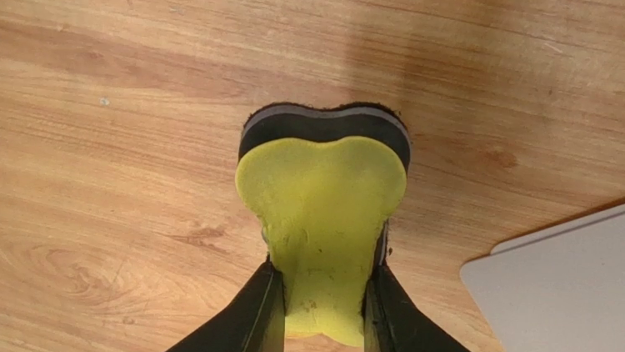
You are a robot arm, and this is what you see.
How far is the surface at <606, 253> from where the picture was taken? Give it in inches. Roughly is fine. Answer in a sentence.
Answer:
From where the picture was taken, the surface at <606, 253> is about 6in away.
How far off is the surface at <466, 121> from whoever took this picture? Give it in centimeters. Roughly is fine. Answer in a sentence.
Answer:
In camera coordinates, the surface at <466, 121> has a depth of 16cm.
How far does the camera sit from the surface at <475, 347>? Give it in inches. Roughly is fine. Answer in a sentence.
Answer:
From the lens, the surface at <475, 347> is about 8in away.
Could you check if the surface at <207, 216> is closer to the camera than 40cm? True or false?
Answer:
True
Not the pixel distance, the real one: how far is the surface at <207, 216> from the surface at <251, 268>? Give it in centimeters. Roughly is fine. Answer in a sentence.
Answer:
The Euclidean distance from the surface at <207, 216> to the surface at <251, 268> measures 3cm.
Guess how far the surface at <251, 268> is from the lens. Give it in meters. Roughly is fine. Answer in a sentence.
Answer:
Looking through the camera, the surface at <251, 268> is about 0.21m away.
